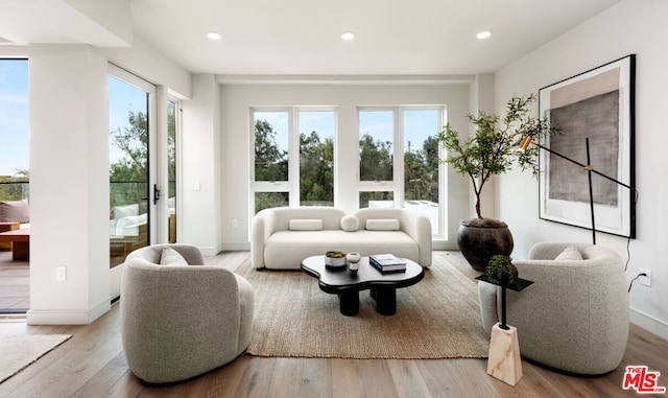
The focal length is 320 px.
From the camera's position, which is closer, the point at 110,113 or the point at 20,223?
the point at 110,113

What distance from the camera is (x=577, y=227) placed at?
3.23 meters

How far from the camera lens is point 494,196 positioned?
4816 millimetres

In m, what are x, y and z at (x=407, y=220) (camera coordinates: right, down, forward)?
(1.02, 0.30, 4.41)

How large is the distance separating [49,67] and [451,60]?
13.8 ft

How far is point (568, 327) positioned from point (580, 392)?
0.33 m

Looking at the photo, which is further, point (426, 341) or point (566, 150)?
point (566, 150)

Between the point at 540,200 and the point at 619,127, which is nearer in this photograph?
the point at 619,127

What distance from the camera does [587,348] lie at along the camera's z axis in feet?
6.06

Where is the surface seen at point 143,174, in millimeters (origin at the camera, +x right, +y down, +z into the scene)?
(-2207, -278, 3699)

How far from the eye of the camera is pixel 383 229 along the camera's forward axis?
451 centimetres

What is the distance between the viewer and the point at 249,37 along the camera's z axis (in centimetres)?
344

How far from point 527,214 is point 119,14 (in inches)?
188

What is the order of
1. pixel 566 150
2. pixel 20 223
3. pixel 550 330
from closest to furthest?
pixel 550 330, pixel 566 150, pixel 20 223

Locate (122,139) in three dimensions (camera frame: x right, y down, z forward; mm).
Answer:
(-2212, -623, 3342)

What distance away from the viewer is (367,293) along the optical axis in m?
3.24

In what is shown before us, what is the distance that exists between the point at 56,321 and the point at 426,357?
2.93m

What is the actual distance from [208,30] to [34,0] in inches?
59.2

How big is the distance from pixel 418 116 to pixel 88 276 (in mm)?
4706

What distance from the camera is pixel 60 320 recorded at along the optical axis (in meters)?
2.62

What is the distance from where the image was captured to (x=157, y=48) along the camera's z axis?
3.74 meters

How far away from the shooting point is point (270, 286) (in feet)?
11.3

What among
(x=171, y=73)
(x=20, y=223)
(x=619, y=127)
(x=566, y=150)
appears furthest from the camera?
(x=20, y=223)
